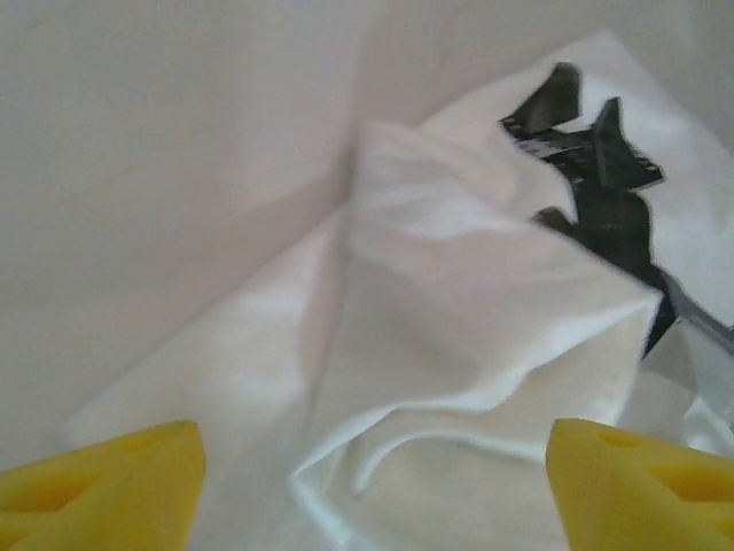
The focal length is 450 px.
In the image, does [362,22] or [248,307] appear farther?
[362,22]

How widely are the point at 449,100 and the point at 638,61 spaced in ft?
0.45

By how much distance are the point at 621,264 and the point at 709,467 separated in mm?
150

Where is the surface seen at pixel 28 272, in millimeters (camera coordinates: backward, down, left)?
(-155, -1, 118)

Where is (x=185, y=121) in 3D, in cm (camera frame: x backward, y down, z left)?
(-18.3, -6.3, 7.5)

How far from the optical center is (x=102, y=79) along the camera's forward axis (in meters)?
0.18

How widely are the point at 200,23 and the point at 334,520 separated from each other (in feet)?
0.69

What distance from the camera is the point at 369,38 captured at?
0.22 metres

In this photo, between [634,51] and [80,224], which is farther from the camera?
[634,51]

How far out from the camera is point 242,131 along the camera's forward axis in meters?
0.19

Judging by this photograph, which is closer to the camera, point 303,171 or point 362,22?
point 303,171

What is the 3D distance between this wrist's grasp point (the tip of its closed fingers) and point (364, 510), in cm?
8.9

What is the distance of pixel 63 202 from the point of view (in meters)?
0.16

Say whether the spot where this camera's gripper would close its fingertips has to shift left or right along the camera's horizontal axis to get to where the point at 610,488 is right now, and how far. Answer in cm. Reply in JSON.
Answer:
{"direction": "right", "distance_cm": 3.7}

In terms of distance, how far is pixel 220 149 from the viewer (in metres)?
0.18

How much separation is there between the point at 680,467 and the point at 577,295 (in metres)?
0.08

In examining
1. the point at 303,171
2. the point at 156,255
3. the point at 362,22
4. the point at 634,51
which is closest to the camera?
the point at 156,255

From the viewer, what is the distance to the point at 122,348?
0.16 metres

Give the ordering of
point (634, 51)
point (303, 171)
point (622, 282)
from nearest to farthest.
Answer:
point (622, 282) → point (303, 171) → point (634, 51)

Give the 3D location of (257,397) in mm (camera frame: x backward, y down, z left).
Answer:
(-165, 45, 40)

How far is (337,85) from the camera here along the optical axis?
0.679 feet

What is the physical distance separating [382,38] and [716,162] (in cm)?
20.6

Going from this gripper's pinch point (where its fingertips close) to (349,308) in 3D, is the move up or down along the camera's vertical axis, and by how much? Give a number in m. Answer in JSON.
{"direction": "up", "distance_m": 0.022}

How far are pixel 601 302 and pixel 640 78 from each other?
0.640 feet

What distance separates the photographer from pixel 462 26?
9.33 inches

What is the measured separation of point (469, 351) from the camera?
13.6 cm

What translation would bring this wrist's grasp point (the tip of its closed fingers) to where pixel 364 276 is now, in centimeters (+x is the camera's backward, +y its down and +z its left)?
(-7.8, -3.4, 0.3)
